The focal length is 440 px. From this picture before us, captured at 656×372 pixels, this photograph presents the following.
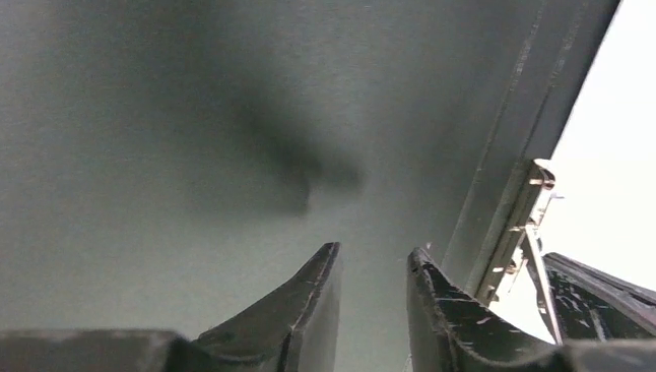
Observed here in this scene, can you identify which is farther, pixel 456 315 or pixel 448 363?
pixel 456 315

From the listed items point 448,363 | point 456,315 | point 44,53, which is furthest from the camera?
point 44,53

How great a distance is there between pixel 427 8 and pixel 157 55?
0.271ft

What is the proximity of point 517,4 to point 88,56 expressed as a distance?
135mm

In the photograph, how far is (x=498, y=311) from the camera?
225mm

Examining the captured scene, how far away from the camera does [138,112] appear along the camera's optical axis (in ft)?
0.42

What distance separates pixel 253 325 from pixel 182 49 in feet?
0.26

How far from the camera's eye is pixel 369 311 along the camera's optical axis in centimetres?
20.0

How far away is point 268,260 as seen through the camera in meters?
0.17

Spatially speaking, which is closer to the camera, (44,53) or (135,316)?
(44,53)

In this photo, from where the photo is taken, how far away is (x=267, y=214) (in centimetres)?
15.9

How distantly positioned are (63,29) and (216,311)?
10.6 centimetres

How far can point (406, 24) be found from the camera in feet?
0.47

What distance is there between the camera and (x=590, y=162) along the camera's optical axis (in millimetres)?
203

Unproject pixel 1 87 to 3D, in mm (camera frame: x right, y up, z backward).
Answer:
(-80, 24, -117)

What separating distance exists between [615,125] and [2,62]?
231 millimetres

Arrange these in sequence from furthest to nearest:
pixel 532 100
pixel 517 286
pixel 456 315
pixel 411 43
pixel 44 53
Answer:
pixel 517 286, pixel 532 100, pixel 411 43, pixel 44 53, pixel 456 315

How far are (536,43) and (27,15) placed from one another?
0.519 ft

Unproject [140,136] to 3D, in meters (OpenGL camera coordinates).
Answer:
(-0.054, 0.014, -0.133)

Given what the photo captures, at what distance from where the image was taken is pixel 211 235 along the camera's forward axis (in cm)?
15.5

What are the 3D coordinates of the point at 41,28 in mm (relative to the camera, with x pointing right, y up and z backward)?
(-69, 38, -114)

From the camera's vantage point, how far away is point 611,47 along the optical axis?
174 millimetres

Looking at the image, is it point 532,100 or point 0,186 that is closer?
point 0,186
